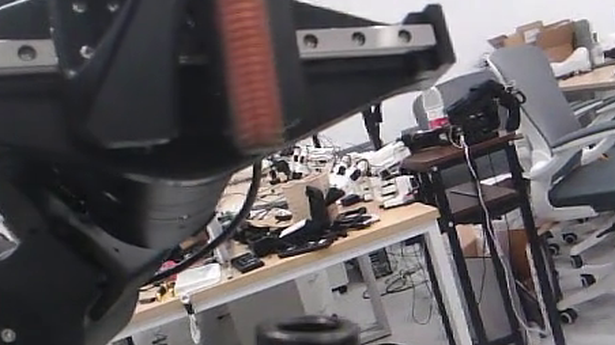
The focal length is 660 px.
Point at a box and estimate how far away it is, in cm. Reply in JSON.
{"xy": [555, 38], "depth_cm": 414.6}
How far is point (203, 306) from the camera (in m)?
1.68
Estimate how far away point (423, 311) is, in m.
2.95
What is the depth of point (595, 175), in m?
2.44
